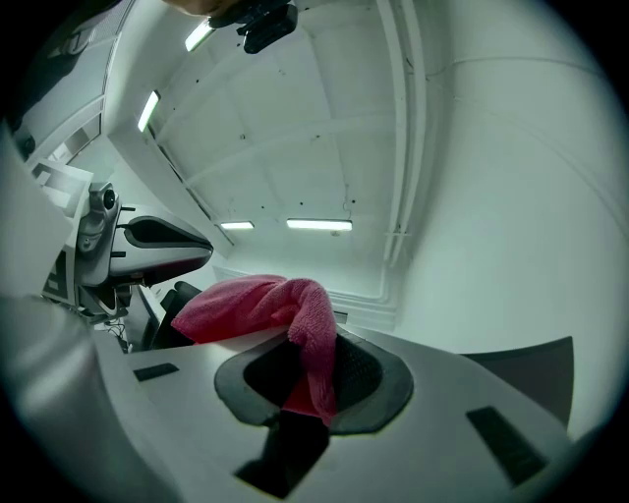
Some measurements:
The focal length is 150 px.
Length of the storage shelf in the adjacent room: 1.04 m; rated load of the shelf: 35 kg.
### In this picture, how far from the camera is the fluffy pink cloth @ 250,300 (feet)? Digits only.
0.4

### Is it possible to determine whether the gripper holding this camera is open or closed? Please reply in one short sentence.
The state of the gripper cannot be clearly determined from this photograph.

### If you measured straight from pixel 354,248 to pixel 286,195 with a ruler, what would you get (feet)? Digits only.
6.0

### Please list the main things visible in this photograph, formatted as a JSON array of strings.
["pink cloth", "white surface with a dark-rimmed opening", "ceiling lights", "grey and black robotic device", "white wall", "ceiling"]

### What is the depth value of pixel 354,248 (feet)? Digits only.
10.7

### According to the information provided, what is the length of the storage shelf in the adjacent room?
1.04 m

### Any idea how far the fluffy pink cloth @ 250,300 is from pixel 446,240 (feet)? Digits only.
5.6

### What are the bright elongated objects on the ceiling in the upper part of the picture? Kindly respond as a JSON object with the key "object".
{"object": "ceiling lights"}

